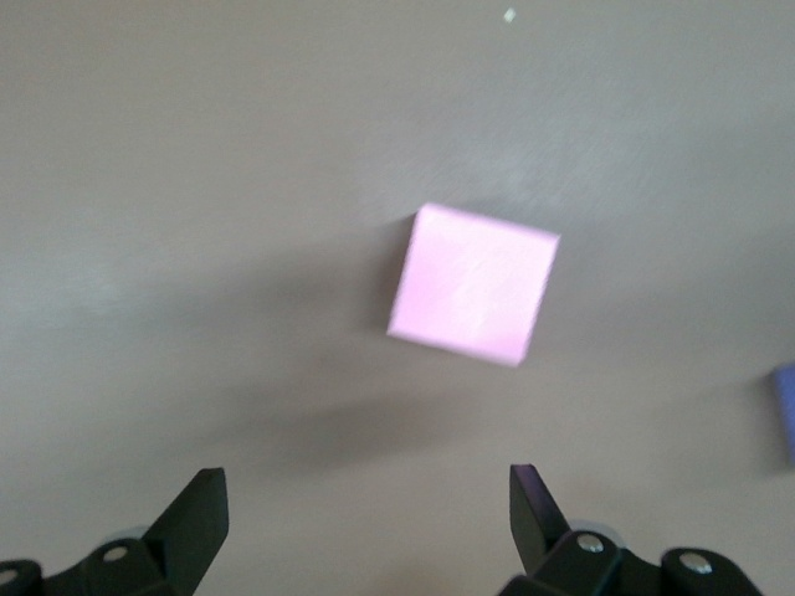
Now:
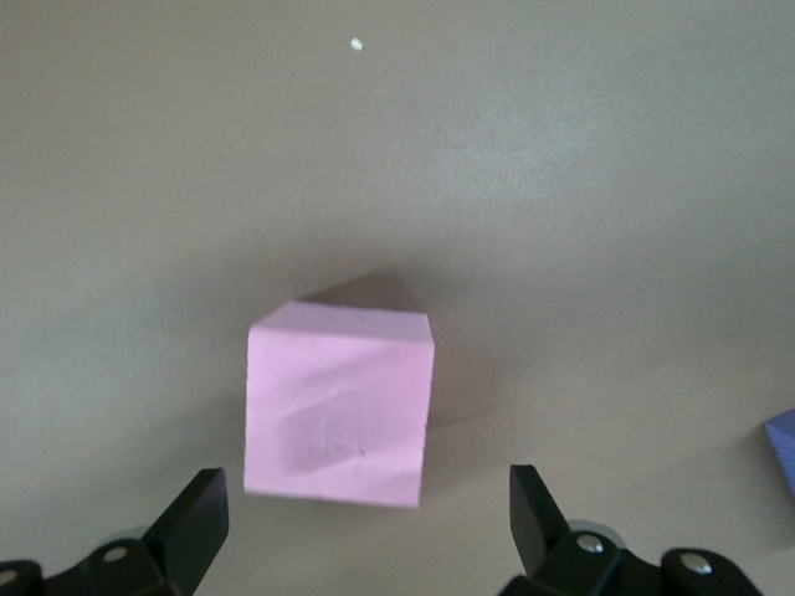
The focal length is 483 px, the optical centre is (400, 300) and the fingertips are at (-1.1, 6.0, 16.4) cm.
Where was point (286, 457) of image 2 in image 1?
[428, 308]
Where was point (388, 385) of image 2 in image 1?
[515, 266]
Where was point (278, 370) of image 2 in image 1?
[436, 241]
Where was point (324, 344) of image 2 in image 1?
[473, 229]
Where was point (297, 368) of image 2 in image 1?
[450, 242]
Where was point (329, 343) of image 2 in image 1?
[477, 228]
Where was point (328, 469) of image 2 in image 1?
[458, 323]
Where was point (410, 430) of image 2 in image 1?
[526, 303]
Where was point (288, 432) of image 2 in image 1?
[434, 290]
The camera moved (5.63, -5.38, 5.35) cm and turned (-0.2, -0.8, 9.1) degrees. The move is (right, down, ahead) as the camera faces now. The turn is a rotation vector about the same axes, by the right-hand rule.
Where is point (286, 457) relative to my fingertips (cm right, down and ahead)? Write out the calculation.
Match in image 1: (428, 308)
Lens distortion: small
With the camera's turn undone = (428, 308) rotated by (0.2, 0.8, -9.1) degrees = (436, 301)
Parallax in y = 301 - 457 = -156 px
Pixels from centre = 301 - 300 = 1 px
Depth = (focal length × move down - pixels from centre × move ahead) / parallax = (483 × (-5.38) - 1 × 5.35) / (-156) = (-2598.54 - 5.35) / (-156) = -2603.89 / (-156) = 16.7 cm
Right of the camera = (x - centre x) × depth / focal length = (286 - 400) × 16.7 / 483 = -3.9 cm
Down from the camera = (y - centre y) × depth / focal length = (457 - 300) × 16.7 / 483 = 5.4 cm
From the fingertips = (right, down, depth) - fingertips = (-3.9, 5.4, 16.7) - (-1.1, 6.0, 16.4) = (-2.8, -0.6, 0.3) cm
Between the fingers? maybe
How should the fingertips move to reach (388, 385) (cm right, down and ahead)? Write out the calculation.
Match in image 1: (515, 266)
Lens distortion: small
With the camera's turn undone = (515, 266) rotated by (0.2, 0.8, -9.1) degrees = (515, 246)
Parallax in y = 246 - 385 = -139 px
Pixels from centre = 246 - 300 = -54 px
Depth = (focal length × move down - pixels from centre × move ahead) / parallax = (483 × (-5.38) - (-54) × 5.35) / (-139) = (-2598.54 - (-288.9)) / (-139) = -2309.64 / (-139) = 16.6 cm
Right of the camera = (x - centre x) × depth / focal length = (388 - 400) × 16.6 / 483 = -0.4 cm
Down from the camera = (y - centre y) × depth / focal length = (385 - 300) × 16.6 / 483 = 2.9 cm
From the fingertips = (right, down, depth) - fingertips = (-0.4, 2.9, 16.6) - (-1.1, 6.0, 16.4) = (0.7, -3.1, 0.2) cm
Between the fingers? no
